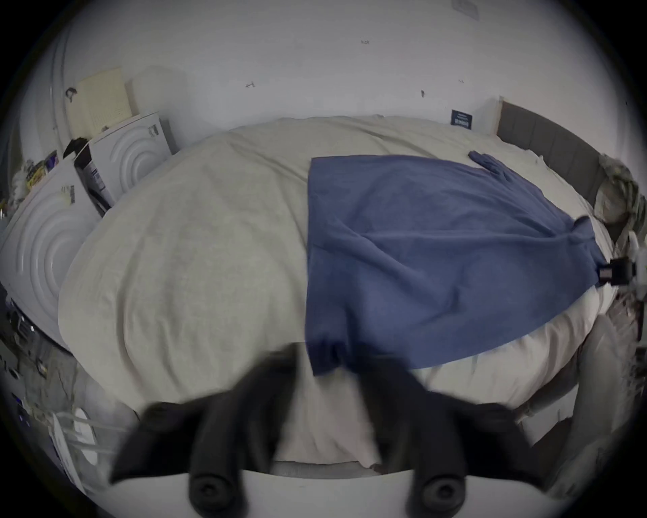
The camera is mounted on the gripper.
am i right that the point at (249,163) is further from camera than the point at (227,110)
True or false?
False.
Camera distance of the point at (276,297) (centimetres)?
About 15.7 cm.
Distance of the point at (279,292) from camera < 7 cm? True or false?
False.
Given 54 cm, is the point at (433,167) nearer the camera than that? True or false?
True.
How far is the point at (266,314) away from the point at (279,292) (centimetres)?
About 2.2 cm.
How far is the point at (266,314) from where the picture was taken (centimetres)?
About 14.8 cm.
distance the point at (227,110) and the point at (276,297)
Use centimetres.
About 124.6 cm.
